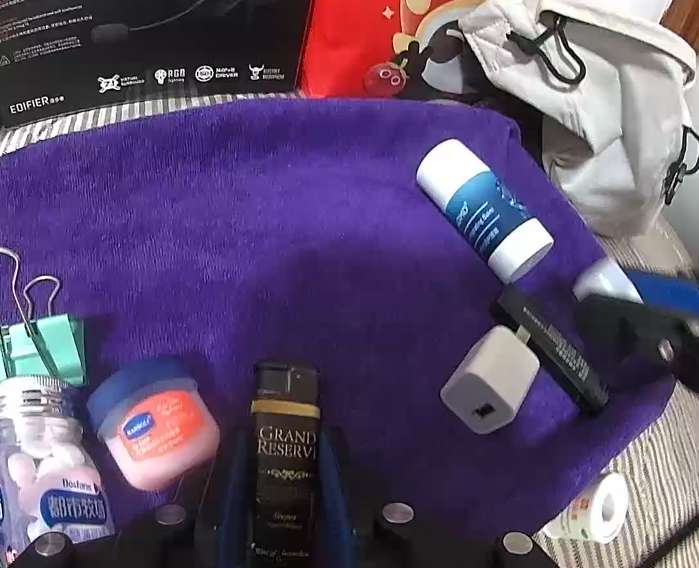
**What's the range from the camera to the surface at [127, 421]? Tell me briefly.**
About 0.095 meters from the camera.

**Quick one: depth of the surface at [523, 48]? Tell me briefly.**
It's roughly 0.197 meters from the lens.

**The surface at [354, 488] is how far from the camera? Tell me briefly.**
The depth is 0.085 meters.

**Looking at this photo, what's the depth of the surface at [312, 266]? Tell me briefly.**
About 0.170 meters from the camera.

